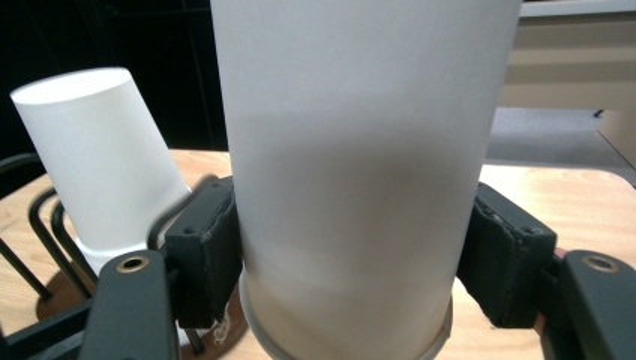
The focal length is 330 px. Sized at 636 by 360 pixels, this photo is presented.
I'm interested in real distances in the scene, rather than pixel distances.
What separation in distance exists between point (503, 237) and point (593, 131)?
2.31m

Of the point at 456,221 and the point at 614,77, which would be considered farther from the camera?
the point at 614,77

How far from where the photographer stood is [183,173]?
47.9cm

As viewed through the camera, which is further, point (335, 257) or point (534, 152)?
point (534, 152)

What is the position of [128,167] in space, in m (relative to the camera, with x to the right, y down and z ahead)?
(-0.102, -0.007, 0.175)

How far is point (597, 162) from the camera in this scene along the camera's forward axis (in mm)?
1546

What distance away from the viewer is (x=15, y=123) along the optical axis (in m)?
1.08

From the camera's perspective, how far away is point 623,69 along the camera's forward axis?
121.2 centimetres

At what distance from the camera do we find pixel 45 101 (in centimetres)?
15.1

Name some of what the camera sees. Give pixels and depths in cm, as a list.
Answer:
- cup (360, 167): 5.2 cm

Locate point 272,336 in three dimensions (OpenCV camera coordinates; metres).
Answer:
(-0.011, 0.040, 0.082)

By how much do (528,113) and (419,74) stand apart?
2.46 m

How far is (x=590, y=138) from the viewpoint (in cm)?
174.4

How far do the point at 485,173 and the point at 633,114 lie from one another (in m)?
1.73

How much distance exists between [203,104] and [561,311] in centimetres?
144.0

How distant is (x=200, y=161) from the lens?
1.668 feet

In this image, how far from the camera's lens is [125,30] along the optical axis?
4.116ft
